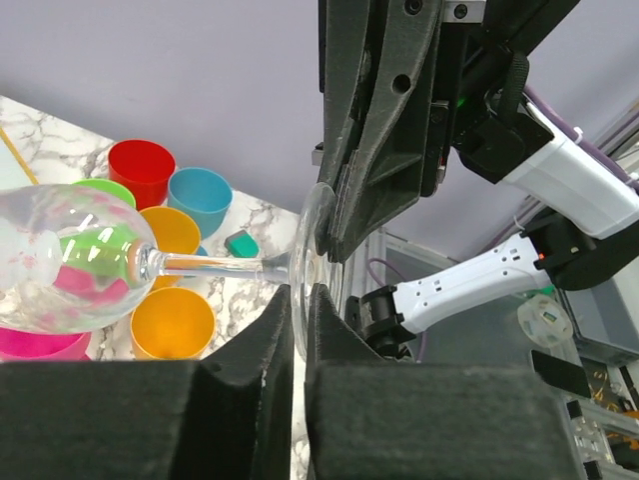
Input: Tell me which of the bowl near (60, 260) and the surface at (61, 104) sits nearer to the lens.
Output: bowl near (60, 260)
